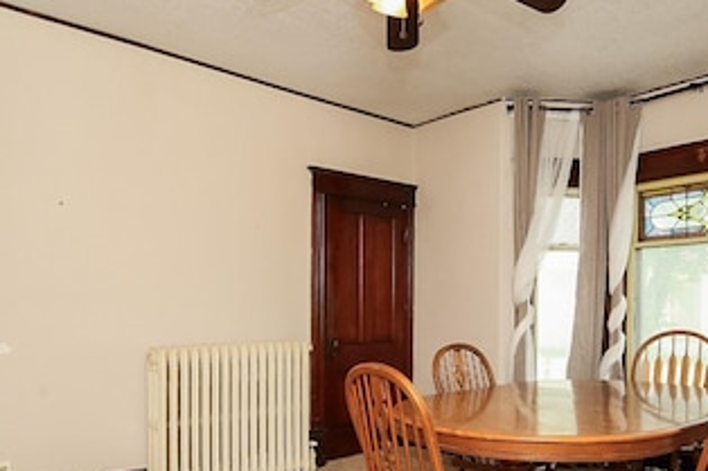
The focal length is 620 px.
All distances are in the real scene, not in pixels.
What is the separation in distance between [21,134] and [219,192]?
1.14 m

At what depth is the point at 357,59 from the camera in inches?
160

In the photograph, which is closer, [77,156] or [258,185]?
[77,156]

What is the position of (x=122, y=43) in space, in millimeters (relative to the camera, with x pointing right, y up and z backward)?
(-1308, 1070, -3846)

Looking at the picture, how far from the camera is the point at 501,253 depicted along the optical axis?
175 inches

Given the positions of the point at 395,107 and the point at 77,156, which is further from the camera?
the point at 395,107

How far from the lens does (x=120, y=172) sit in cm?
374

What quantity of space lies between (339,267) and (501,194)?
4.29 feet

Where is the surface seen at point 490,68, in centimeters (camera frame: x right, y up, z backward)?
(89, 105, -411)

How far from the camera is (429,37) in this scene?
3708 millimetres

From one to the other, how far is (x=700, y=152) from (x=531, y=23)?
153 cm

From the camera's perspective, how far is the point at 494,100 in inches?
184

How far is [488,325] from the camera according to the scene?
14.6 feet

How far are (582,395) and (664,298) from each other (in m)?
1.80

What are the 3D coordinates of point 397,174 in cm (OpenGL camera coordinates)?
(38, 47, -517)

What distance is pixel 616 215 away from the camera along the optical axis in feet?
13.9

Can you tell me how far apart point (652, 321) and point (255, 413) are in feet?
9.15

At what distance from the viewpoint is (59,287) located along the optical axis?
347 cm

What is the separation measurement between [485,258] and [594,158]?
3.37 feet

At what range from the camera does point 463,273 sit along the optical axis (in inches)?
186

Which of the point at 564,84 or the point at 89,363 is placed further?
the point at 564,84
